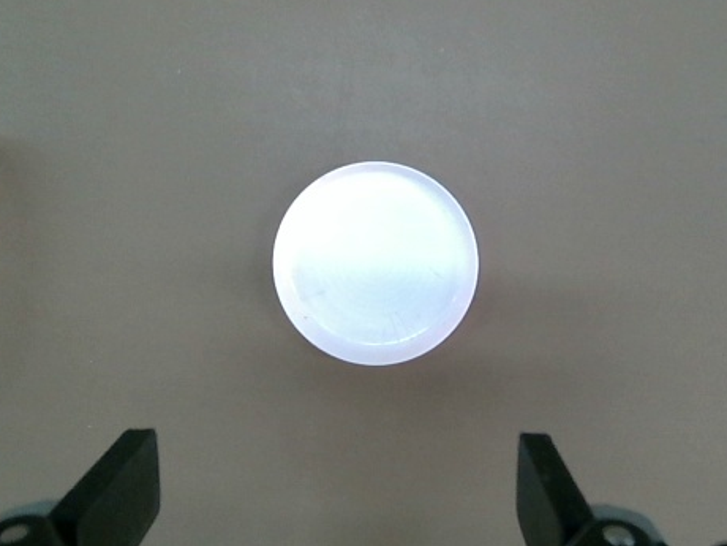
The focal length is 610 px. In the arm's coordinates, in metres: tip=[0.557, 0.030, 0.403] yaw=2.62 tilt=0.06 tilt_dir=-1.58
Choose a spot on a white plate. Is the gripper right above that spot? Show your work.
White plate: pixel (375, 258)
Spot straight below the gripper: (382, 262)
Gap right in the image ≈ -0.006 m
Gap up in the image ≈ 0.004 m
Image right, in the arm's axes = (cos(yaw), sin(yaw)) = (cos(2.62), sin(2.62)) = (-0.867, 0.498)
Image up, in the arm's axes = (-sin(yaw), cos(yaw)) = (-0.498, -0.867)
Move = gap right × image right + gap up × image up = -0.006 × (-0.867, 0.498) + 0.004 × (-0.498, -0.867) = (0.003, -0.006) m
Goal = tip + move = (0.557, 0.030) + (0.003, -0.006) = (0.560, 0.024) m
Distance to move = √(0.003² + (-0.006)²) = 0.007 m
Lined up (within 0.02 m)? 0.007 < 0.02, so yes
